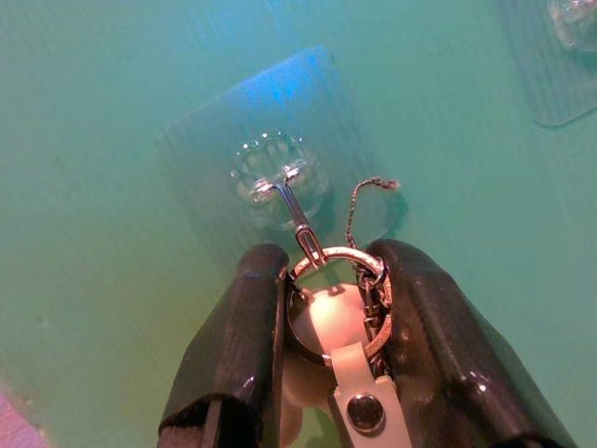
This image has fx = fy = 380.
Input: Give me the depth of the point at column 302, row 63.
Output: 112 mm
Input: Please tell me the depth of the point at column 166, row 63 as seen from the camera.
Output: 110 mm
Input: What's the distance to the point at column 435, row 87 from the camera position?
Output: 117 mm
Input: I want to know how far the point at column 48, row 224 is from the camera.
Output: 115 mm
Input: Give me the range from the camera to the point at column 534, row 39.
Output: 116 mm
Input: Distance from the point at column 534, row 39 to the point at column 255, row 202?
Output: 99 mm
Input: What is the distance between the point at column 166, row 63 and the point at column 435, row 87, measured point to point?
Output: 81 mm
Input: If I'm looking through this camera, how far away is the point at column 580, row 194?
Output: 127 mm
